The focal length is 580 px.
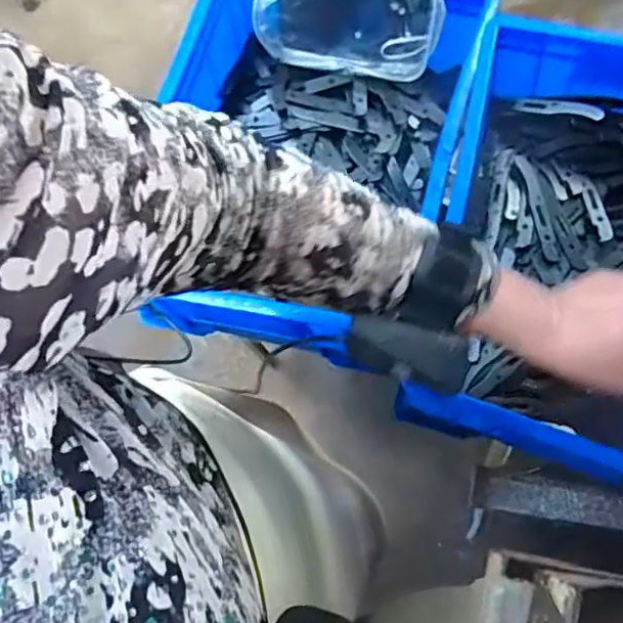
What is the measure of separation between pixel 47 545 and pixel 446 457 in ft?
3.574

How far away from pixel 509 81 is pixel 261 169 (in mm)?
463

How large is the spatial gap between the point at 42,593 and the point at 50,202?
0.103 m

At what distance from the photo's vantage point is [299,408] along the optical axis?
1271 millimetres

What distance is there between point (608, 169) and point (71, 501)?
622 mm

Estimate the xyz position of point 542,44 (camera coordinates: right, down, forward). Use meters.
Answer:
(0.239, -0.275, 0.587)

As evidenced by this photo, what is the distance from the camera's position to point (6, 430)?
0.482ft

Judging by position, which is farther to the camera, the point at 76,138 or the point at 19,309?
the point at 76,138

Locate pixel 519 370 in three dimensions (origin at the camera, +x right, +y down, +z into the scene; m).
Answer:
(0.206, 0.059, 0.553)

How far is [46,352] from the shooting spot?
0.165 meters

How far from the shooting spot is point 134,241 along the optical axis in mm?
204

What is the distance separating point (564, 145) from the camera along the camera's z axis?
612 mm

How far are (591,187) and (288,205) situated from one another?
1.426 ft

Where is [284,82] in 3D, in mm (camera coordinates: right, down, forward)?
(-29, -264, 680)

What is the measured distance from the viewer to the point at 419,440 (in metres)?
1.182

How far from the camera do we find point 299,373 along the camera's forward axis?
1274 mm

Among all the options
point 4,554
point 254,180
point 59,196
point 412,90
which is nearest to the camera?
point 4,554

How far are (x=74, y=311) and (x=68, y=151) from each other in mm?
47

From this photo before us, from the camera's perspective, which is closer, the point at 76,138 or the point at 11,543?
the point at 11,543

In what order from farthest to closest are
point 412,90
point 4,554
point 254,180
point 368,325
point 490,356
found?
point 412,90 → point 490,356 → point 368,325 → point 254,180 → point 4,554

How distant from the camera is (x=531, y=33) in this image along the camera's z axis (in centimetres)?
58.8

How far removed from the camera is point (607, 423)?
538mm

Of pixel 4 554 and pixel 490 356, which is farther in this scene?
pixel 490 356
